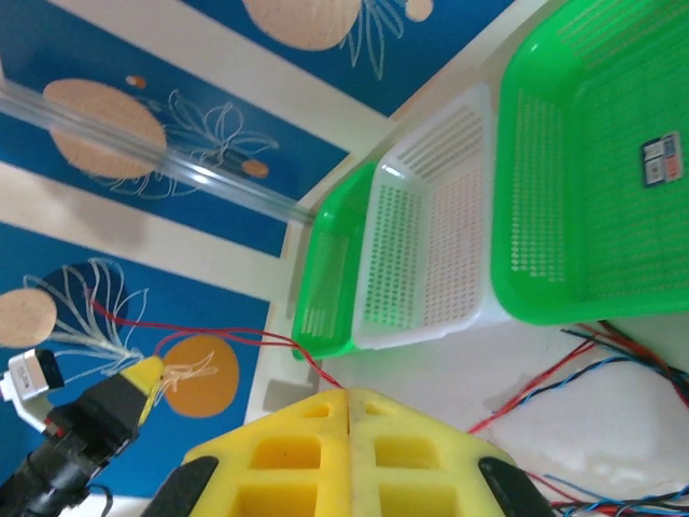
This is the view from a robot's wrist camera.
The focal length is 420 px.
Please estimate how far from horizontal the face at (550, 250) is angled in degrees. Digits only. 79
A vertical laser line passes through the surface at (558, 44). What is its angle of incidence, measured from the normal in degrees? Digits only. 81
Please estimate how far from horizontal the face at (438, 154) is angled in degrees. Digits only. 78
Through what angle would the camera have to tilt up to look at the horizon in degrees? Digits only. 25
